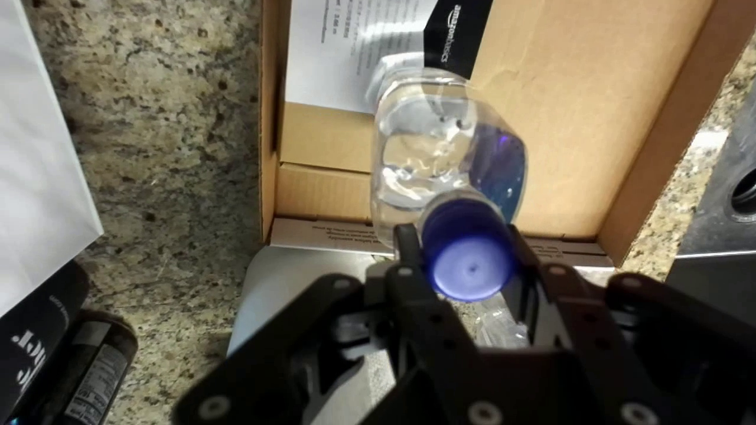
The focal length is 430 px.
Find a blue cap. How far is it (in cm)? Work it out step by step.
Location: (471, 269)
Opposite edges: (454, 200), (478, 299)
Apparent size = √((478 − 454)² + (299 − 200)²) = 102 px
Physical size ≈ 3.6 cm
Distance from the camera = focal length × physical size / apparent size = 430 × 3.6 / 102 = 15.2 cm
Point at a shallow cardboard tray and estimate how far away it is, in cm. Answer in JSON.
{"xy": [667, 141], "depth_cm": 35.7}
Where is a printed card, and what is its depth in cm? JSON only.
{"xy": [354, 65], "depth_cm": 29.2}
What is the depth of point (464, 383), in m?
0.076
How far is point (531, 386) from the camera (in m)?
0.087
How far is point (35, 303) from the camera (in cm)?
32.9
